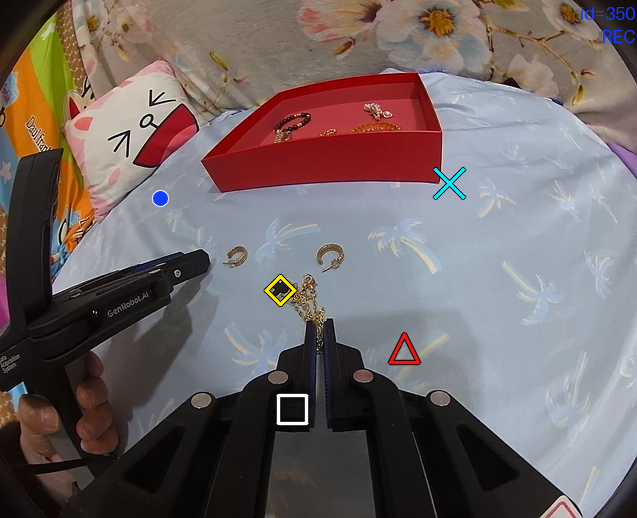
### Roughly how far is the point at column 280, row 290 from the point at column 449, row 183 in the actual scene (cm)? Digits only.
16.4

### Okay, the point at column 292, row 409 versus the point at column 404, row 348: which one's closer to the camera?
point at column 292, row 409

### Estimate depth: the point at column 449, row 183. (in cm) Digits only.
18.3

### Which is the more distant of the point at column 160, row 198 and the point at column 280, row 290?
point at column 160, row 198

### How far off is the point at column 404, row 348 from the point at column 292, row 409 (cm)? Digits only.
7.1

